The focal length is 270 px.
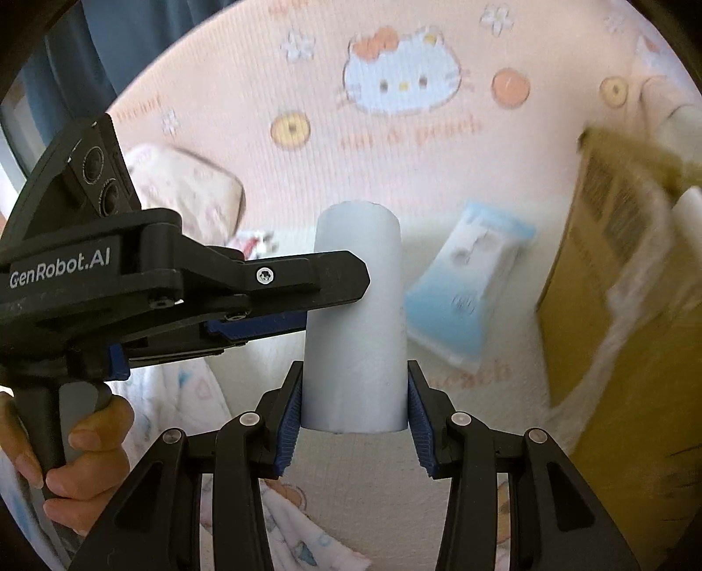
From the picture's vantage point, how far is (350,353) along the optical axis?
94 mm

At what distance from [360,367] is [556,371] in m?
0.18

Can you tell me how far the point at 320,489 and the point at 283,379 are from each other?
0.12 meters

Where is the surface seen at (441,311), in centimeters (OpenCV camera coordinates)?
(7.6, 1.2, 22.3)

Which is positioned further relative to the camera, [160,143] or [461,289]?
[160,143]

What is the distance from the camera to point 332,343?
96 millimetres

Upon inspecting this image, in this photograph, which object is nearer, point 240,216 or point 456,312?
point 456,312

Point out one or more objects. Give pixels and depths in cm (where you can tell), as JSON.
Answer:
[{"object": "box", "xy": [614, 334]}, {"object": "blanket", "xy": [395, 145], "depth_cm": 35.4}, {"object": "blue pouch", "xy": [465, 290], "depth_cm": 22.0}]

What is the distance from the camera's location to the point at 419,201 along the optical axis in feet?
1.16

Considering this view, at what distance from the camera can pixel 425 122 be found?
32.8 centimetres

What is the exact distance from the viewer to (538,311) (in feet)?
0.71

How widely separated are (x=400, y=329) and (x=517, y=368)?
0.17 metres

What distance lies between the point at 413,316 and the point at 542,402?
0.14m

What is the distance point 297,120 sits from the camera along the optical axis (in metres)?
0.35

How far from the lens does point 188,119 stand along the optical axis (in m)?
0.37

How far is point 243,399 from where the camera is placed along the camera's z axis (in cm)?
26.3

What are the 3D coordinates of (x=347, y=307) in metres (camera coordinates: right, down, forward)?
(-0.002, 0.004, 0.099)

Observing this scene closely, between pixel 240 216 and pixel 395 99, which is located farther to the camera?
pixel 240 216
